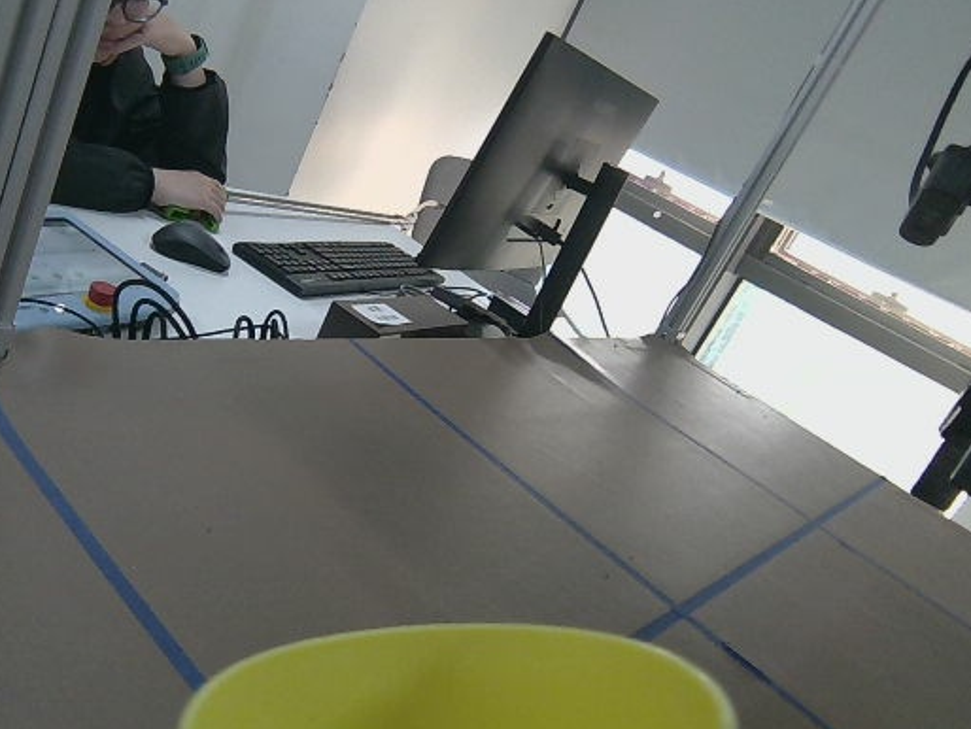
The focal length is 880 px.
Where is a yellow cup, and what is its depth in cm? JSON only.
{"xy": [414, 714], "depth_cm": 15.4}
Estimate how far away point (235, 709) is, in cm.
13.3
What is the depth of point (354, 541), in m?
0.57
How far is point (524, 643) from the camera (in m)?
0.16
